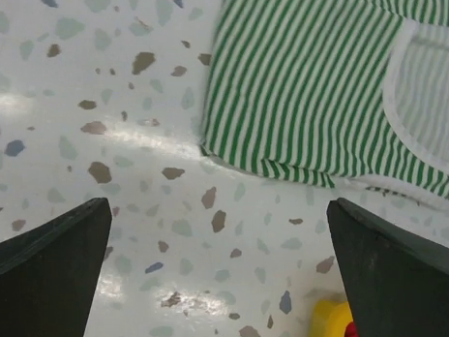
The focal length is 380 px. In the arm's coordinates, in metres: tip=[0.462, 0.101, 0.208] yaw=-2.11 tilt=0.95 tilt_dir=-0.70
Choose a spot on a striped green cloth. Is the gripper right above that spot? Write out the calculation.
Striped green cloth: pixel (314, 45)
Going straight down, the gripper lands at: (171, 192)
Offset right in the picture ≈ 0.132 m
Offset up in the picture ≈ 0.138 m
Picture right, in the arm's axes = (cos(yaw), sin(yaw)) = (cos(-2.11), sin(-2.11)) = (-0.513, -0.858)
Picture up, in the arm's axes = (-sin(yaw), cos(yaw)) = (0.858, -0.513)
Move = offset right × picture right + offset up × picture up = 0.132 × (-0.513, -0.858) + 0.138 × (0.858, -0.513) = (0.051, -0.184) m
Goal = tip + move = (0.462, 0.101) + (0.051, -0.184) = (0.513, -0.083) m
Length of the move = √(0.051² + (-0.184)²) = 0.191 m
Lined up (within 0.02 m)? 0.191 ≥ 0.02, so no
